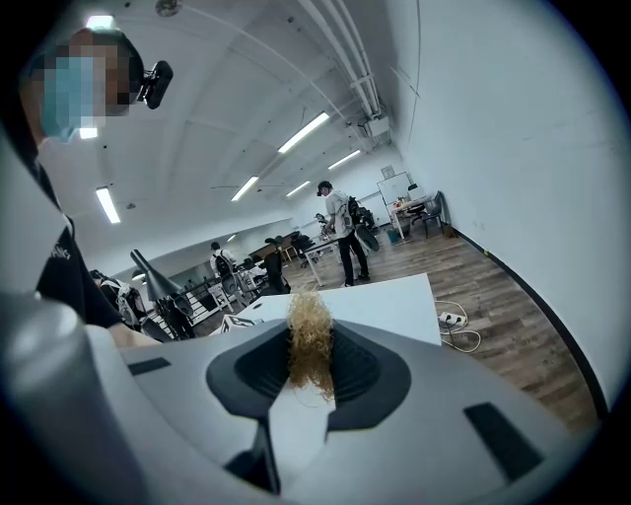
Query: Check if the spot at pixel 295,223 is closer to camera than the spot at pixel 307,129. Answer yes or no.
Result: no
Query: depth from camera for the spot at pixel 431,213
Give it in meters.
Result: 2.60 metres
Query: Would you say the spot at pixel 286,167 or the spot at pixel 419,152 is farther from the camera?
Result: the spot at pixel 286,167
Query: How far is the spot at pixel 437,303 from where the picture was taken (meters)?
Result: 1.13 metres
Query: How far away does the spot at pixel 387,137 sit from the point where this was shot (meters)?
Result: 4.42 metres
